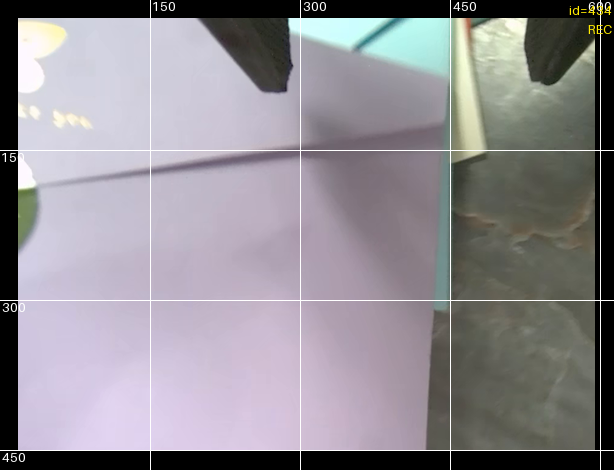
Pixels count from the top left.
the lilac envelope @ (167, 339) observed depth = 13.2 centimeters
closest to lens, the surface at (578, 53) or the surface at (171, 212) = the surface at (578, 53)
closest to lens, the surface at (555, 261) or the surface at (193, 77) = the surface at (555, 261)
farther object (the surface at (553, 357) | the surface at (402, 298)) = the surface at (402, 298)
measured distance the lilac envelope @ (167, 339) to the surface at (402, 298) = 7.2 centimeters
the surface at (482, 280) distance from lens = 11.9 centimeters
